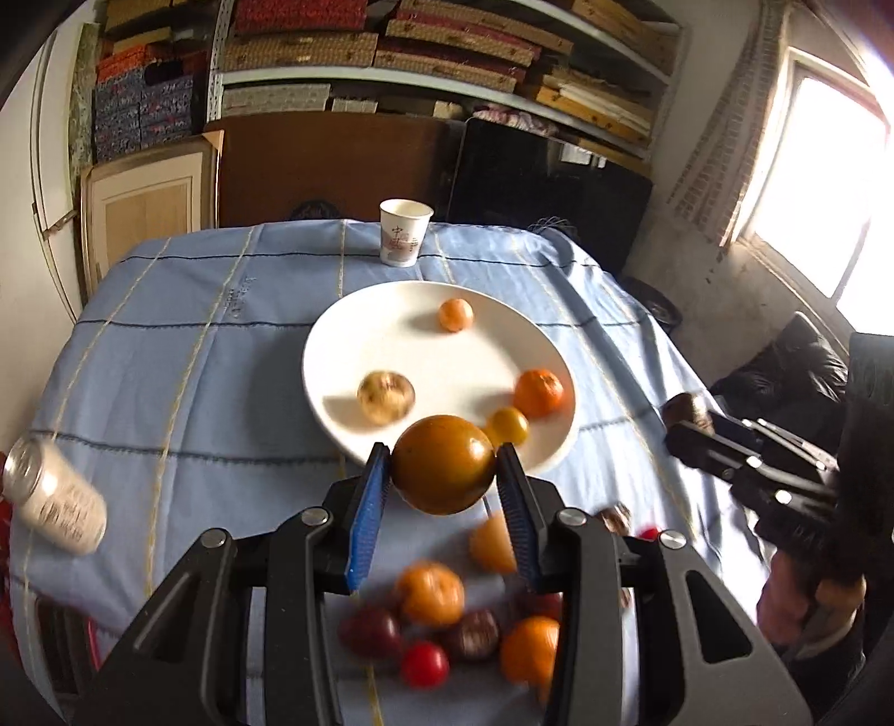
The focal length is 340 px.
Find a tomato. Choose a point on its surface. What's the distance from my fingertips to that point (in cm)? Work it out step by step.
Where the fingertips would meet: pixel (441, 457), depth ≈ 13.1 cm
Tomato: pixel (538, 389), depth ≈ 29.9 cm
Ahead = object depth - fingertip depth = 29.9 - 13.1 = 16.8 cm
Right of the fingertips ≈ 8.6 cm
Down from the fingertips ≈ -1.6 cm
Total distance = √(ahead² + right² + down²) = √(16.8² + 8.6² + (-1.6)²) = 18.9 cm
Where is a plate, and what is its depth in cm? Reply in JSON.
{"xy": [386, 326], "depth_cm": 36.3}
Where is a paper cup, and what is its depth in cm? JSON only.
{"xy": [405, 218], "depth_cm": 41.8}
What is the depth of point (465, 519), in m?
0.24
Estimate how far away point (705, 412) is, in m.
0.15
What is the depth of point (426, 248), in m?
0.53
